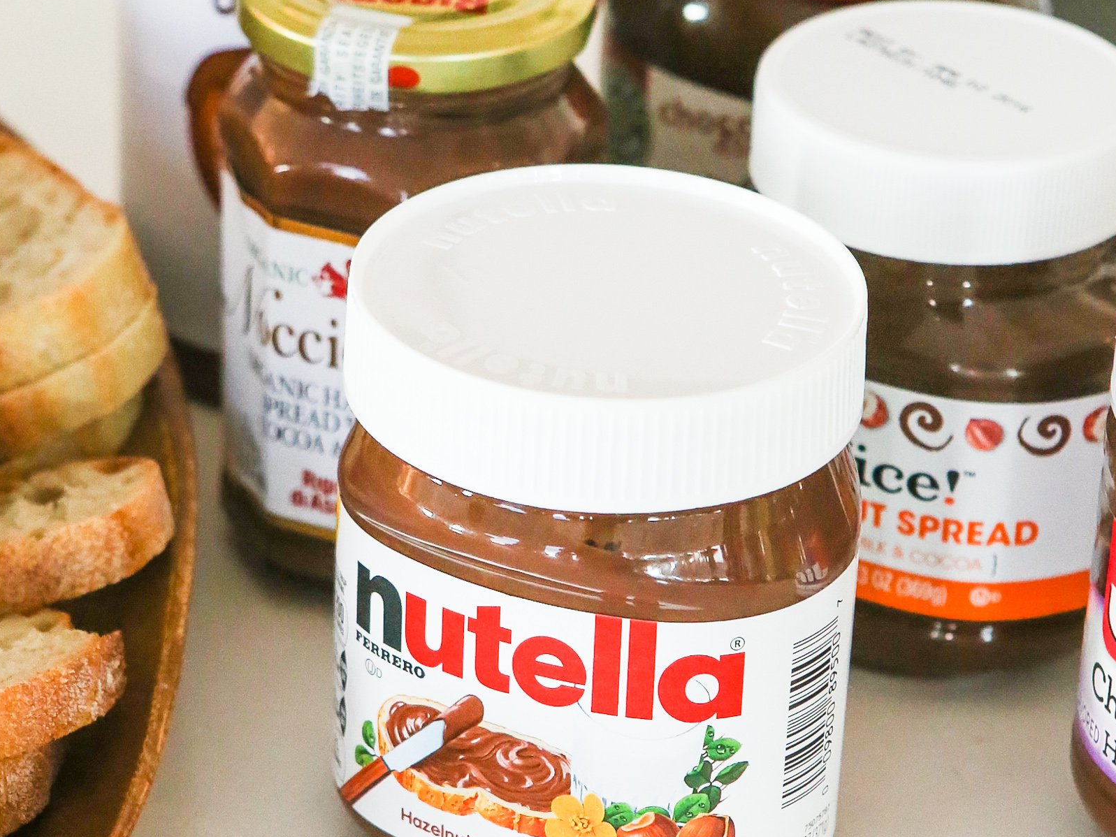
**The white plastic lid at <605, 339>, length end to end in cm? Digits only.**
8.3

